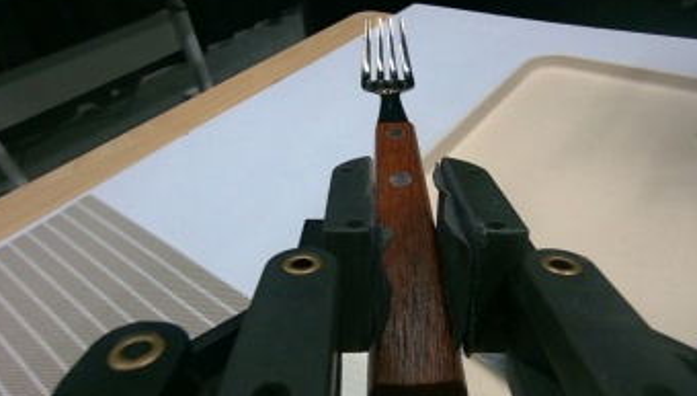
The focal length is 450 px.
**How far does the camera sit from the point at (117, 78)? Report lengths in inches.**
I'd estimate 67.9 in.

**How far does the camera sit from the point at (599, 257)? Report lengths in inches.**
I'd estimate 9.9 in.

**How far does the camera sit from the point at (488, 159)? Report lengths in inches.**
I'd estimate 13.4 in.

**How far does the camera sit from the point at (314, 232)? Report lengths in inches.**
I'd estimate 3.6 in.

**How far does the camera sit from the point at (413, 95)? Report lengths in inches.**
I'd estimate 17.3 in.

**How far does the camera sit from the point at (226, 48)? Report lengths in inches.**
I'd estimate 94.5 in.

